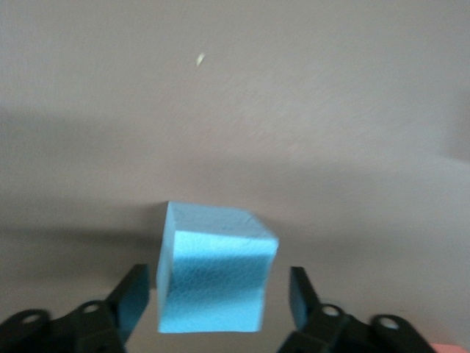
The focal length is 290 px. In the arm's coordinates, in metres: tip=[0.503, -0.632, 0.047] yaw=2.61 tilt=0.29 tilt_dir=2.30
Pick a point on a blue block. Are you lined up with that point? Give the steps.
Blue block: at (214, 276)
Where the gripper would land: (219, 287)
Offset right in the image ≈ -0.005 m
Offset up in the image ≈ 0.014 m
Image right, in the arm's axes = (cos(yaw), sin(yaw)) = (cos(2.61), sin(2.61)) = (-0.862, 0.507)
Image up, in the arm's axes = (-sin(yaw), cos(yaw)) = (-0.507, -0.862)
Move = offset right × image right + offset up × image up = -0.005 × (-0.862, 0.507) + 0.014 × (-0.507, -0.862) = (-0.003, -0.015) m
Goal = tip + move = (0.503, -0.632) + (-0.003, -0.015) = (0.500, -0.647) m
Distance to move = √((-0.003)² + (-0.015)²) = 0.015 m
Lined up (within 0.02 m)? 0.015 < 0.02, so yes
